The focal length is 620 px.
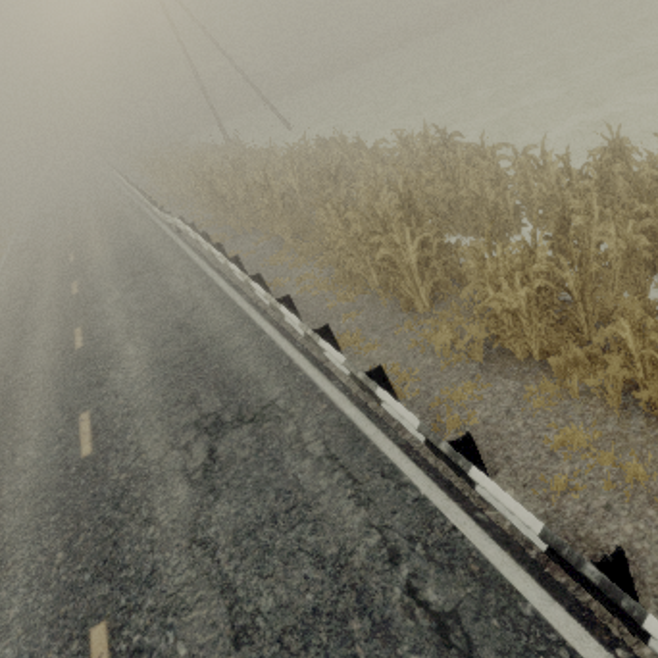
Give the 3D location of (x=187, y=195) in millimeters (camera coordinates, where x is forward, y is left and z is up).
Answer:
(30276, 6414, 6315)

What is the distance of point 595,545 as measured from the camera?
5.30 m

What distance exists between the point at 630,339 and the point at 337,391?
175 inches

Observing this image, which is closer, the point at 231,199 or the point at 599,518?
the point at 599,518

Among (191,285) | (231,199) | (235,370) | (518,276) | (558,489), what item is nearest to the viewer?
(558,489)

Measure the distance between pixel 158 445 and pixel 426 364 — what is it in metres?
4.30

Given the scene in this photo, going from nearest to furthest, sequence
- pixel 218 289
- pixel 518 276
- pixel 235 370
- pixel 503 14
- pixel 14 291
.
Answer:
pixel 518 276 < pixel 235 370 < pixel 218 289 < pixel 14 291 < pixel 503 14

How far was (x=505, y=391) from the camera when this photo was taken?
7738 millimetres

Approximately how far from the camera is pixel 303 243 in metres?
15.7

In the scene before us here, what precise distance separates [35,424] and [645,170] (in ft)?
39.7

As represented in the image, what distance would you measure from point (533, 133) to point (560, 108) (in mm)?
2416

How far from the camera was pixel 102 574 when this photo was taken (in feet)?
25.6

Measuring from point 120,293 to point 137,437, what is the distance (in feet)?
30.7

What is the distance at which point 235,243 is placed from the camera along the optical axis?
64.6 ft

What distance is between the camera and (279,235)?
1842cm

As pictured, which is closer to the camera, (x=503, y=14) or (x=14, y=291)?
(x=14, y=291)

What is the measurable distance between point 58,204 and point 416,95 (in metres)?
28.2

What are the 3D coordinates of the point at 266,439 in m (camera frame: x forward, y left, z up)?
(8.84, 0.81, -1.54)

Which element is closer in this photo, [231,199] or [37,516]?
[37,516]
